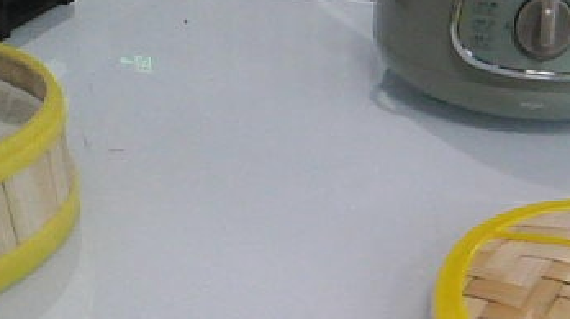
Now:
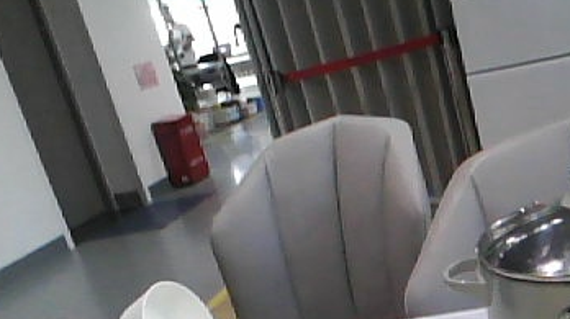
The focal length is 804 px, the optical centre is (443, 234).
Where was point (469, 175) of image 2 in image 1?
out of view
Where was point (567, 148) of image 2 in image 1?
out of view
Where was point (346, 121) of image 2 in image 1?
out of view
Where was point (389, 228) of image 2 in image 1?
out of view
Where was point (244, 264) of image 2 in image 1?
out of view
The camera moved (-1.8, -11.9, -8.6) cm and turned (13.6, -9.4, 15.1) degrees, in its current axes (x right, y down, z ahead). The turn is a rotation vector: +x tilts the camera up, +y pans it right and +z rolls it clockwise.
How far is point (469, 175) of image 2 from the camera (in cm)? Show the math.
In image 1: out of view, so can't triangulate
Depth by eye: about 112.7 cm
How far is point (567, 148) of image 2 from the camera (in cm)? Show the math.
In image 1: out of view, so can't triangulate
Depth by eye: about 113.1 cm
